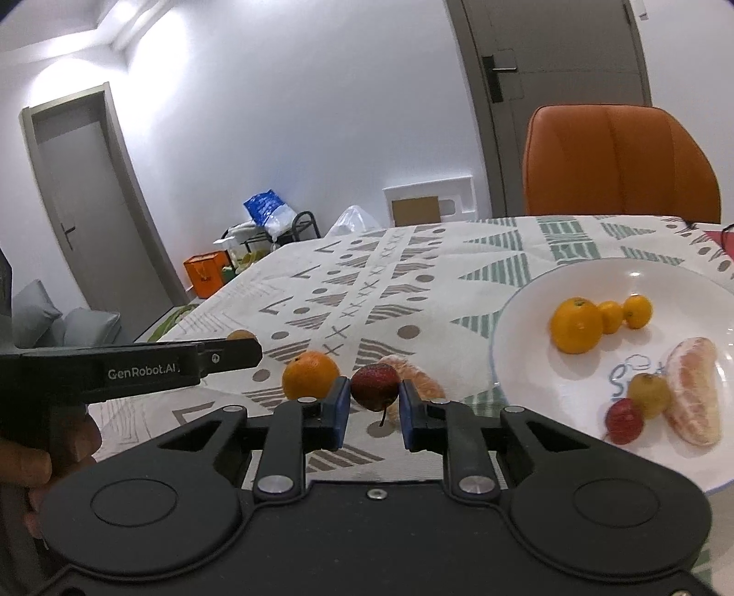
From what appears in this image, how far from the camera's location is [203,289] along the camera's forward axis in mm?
2497

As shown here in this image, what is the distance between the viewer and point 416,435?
0.299 ft

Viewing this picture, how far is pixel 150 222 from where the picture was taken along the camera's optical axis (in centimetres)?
226.4

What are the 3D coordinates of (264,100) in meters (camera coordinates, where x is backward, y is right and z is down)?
(-1.662, -0.587, -1.126)

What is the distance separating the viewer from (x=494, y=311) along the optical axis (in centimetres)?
27.2

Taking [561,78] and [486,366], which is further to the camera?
[561,78]

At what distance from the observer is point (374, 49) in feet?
4.40

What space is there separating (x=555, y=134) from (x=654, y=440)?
24.20 inches

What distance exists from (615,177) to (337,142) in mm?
1436

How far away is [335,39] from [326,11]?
0.600ft

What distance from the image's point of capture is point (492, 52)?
1169mm

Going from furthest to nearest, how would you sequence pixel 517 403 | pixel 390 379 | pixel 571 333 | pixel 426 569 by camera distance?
pixel 571 333, pixel 517 403, pixel 390 379, pixel 426 569

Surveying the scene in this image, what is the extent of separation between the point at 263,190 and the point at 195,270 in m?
0.92

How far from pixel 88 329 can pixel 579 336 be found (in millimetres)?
1826

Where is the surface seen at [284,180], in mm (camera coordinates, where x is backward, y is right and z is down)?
(-1911, -491, -691)

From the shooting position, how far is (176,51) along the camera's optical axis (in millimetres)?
1614

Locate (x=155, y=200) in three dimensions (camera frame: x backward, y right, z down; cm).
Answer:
(-228.6, -169.0, -77.8)

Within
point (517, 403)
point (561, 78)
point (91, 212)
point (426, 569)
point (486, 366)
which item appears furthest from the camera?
point (91, 212)

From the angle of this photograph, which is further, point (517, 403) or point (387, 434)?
point (387, 434)

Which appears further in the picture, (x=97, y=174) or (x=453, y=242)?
(x=97, y=174)

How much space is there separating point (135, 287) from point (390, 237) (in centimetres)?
257.4

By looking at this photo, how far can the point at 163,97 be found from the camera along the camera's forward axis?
1.84 meters

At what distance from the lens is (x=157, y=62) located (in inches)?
66.69
